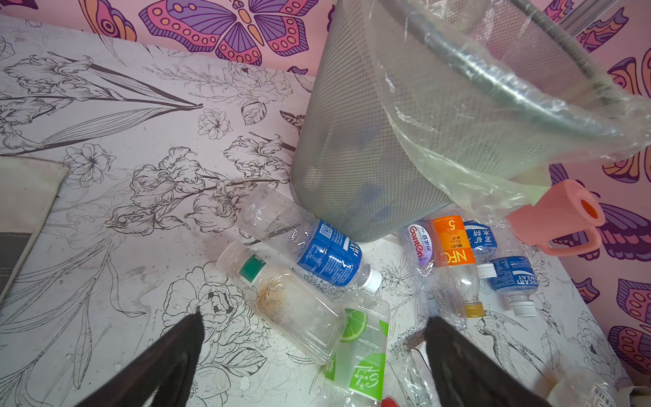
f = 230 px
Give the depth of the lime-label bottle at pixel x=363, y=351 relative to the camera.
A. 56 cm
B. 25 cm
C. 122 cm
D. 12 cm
B.
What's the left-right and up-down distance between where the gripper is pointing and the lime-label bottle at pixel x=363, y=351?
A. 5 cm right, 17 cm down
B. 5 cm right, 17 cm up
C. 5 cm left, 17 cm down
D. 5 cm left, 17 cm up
A.
